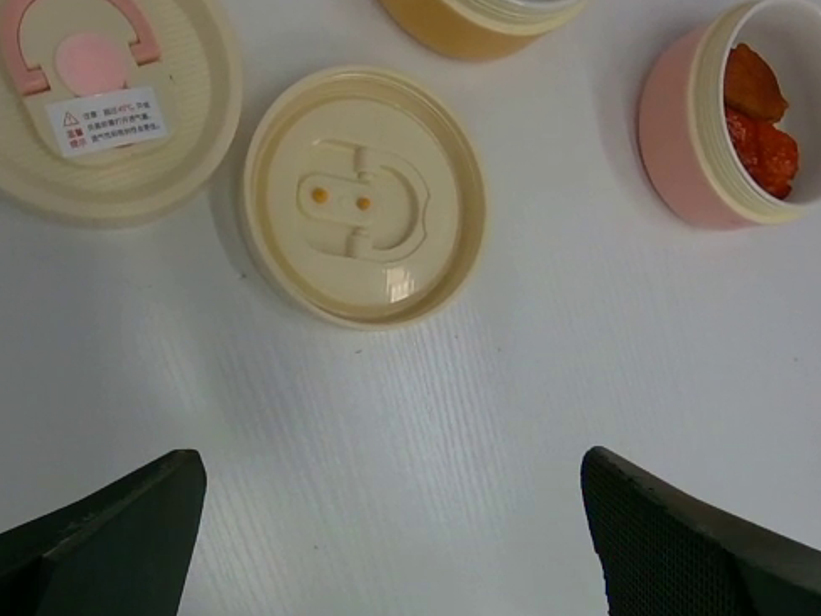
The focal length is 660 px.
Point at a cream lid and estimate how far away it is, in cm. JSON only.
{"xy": [364, 191], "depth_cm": 30.1}
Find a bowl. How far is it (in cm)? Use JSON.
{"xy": [697, 174], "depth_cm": 33.8}
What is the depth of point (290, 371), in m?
0.296
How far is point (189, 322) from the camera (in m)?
0.278
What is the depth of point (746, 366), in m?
0.407
